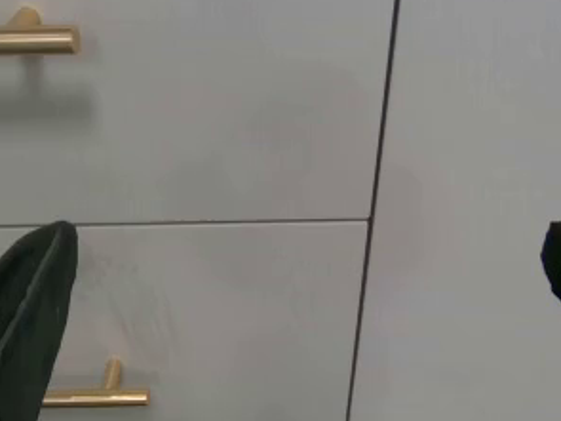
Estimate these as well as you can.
Please tell me the depth of the surface at (x=548, y=130) as seen from the camera. In cm, please. No need to be exact. -> 31 centimetres
Give me the depth of the surface at (x=229, y=12). In cm, please. No need to be exact. -> 26 centimetres
Estimate the distance between the camera and the surface at (x=495, y=151). In cm, please. No need to be exact. -> 32 centimetres
How much more depth does the surface at (x=116, y=351) have than the surface at (x=244, y=210) (cm)? No need to be exact. -> 6 centimetres
What depth does the camera see the surface at (x=366, y=340) at (cm)? No need to be exact. -> 40 centimetres
Length of the straight line joining the surface at (x=366, y=340) and the surface at (x=232, y=385) (cm)? No need to be exact. -> 10 centimetres
How far into the scene is the surface at (x=232, y=385), counting from the camera (cm)? No need to be exact. -> 42 centimetres
